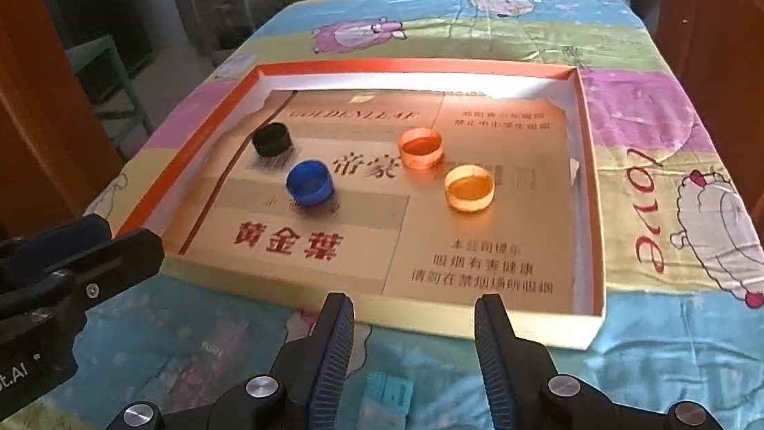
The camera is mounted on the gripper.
### Does nudging the black cap at <273, 140> on its left side, as the camera sees it, move it farther or closer, relative to the shallow orange-rimmed box lid?
closer

### Going sideways from the left border of the picture to the shallow orange-rimmed box lid, would the path cross the dark orange cap at <421, 148>'s horizontal position?
yes

### If this photo were printed on thin paper and viewed through the back against a light, would the lighter orange cap at <469, 188> appear to the right or left of the blue cap at <309, 181>?
left

### If the lighter orange cap at <469, 188> is struck on the side facing toward the black cap at <273, 140>, which way does it get knocked from the camera's view, left or right?
right

### Suppose the picture is drawn on a screen starting at its bottom row. Which shows up first, the shallow orange-rimmed box lid or the black cap at <273, 140>?
the shallow orange-rimmed box lid

